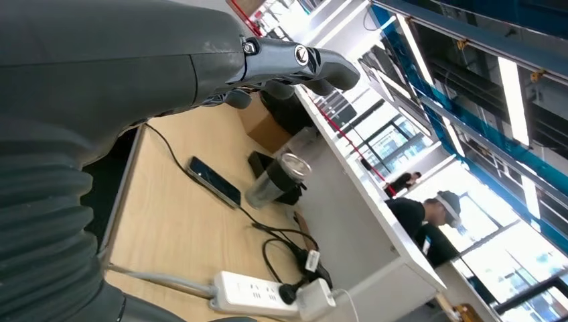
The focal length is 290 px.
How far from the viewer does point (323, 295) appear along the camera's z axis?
504 millimetres
